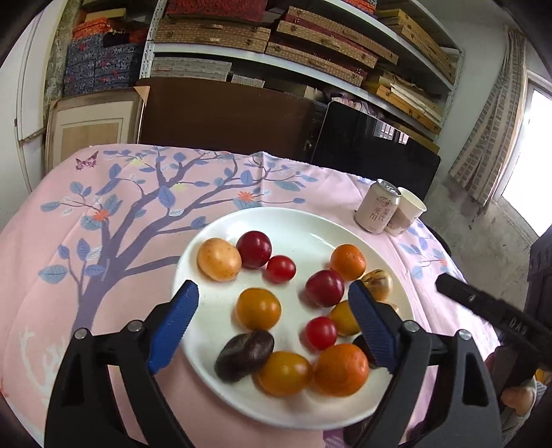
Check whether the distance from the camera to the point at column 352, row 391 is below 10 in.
Yes.
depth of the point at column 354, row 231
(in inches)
14.1 in.
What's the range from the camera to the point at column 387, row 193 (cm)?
32.6 cm.
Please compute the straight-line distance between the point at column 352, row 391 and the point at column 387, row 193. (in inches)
12.2 in.
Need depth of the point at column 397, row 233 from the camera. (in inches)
14.8 in.
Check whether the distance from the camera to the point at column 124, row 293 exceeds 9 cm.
Yes.
